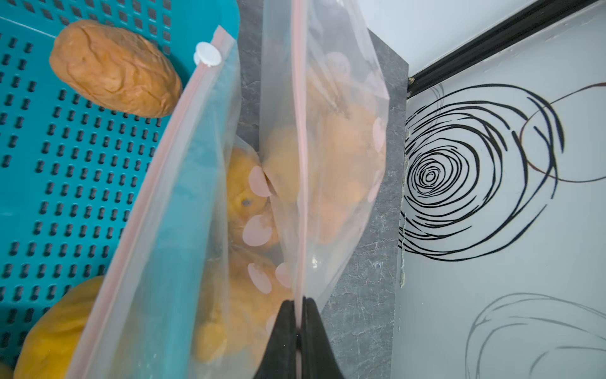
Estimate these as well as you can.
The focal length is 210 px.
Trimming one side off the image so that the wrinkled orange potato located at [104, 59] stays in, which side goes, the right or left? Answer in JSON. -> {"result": "right"}
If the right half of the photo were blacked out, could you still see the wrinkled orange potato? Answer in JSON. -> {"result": "yes"}
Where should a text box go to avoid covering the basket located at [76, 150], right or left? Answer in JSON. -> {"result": "right"}
